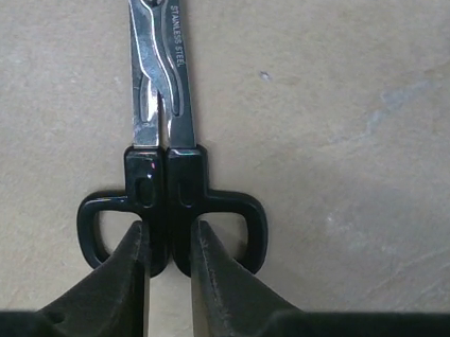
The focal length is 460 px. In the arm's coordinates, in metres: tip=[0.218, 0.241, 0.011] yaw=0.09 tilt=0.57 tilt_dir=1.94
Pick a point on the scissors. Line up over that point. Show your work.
Scissors: pixel (169, 196)
Spot straight below the gripper: (171, 229)
Error right in the image ≈ -0.001 m
Error up in the image ≈ 0.012 m
Image right, in the arm's axes = (cos(yaw), sin(yaw)) = (cos(0.09), sin(0.09)) = (0.996, 0.090)
Image up, in the arm's axes = (-sin(yaw), cos(yaw)) = (-0.090, 0.996)
Move = error right × image right + error up × image up = -0.001 × (0.996, 0.090) + 0.012 × (-0.090, 0.996) = (-0.002, 0.012) m
Target = tip + move = (0.218, 0.241) + (-0.002, 0.012) = (0.216, 0.253) m
Length of the move = √((-0.002)² + 0.012²) = 0.012 m
Lined up to begin with (within 0.02 m)? 0.012 < 0.02, so yes
